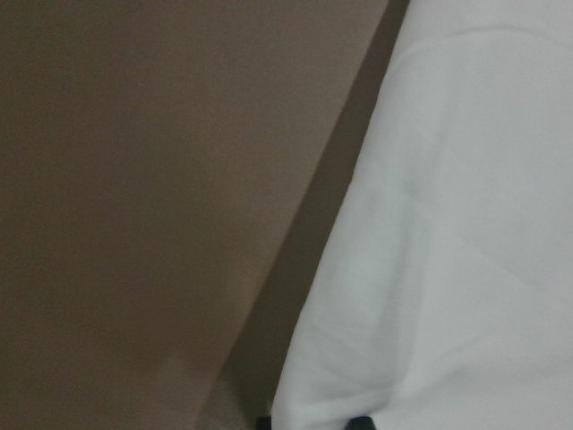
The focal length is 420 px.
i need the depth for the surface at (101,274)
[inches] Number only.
5.8
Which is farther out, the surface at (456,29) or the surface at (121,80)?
surface at (456,29)
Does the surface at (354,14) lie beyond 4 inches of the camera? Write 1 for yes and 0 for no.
1
